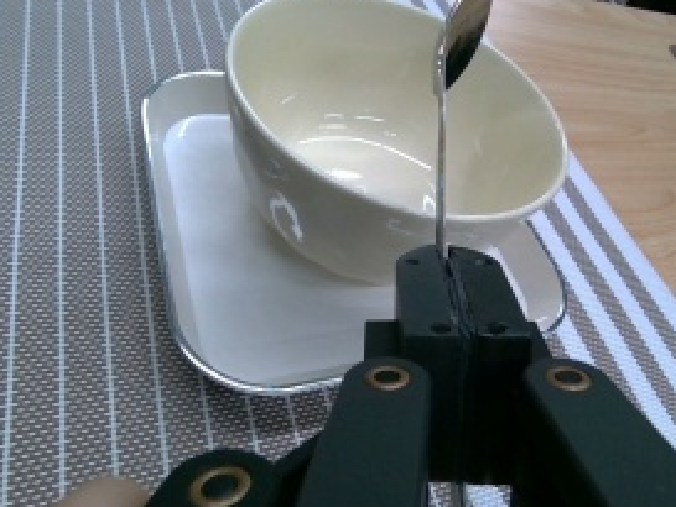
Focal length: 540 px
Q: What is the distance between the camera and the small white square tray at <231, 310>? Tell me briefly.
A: 7.5 in from the camera.
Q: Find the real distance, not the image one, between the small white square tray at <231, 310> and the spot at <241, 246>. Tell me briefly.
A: roughly 1.1 in
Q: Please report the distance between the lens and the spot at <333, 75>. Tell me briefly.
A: Maybe 8.7 in.
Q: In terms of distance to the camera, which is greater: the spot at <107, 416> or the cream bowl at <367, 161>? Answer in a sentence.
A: The cream bowl at <367, 161> sits farther back.
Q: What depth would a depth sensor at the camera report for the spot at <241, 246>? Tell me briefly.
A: Looks like 8.2 in.
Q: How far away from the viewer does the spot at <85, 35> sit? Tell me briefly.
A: Depth: 10.5 in.
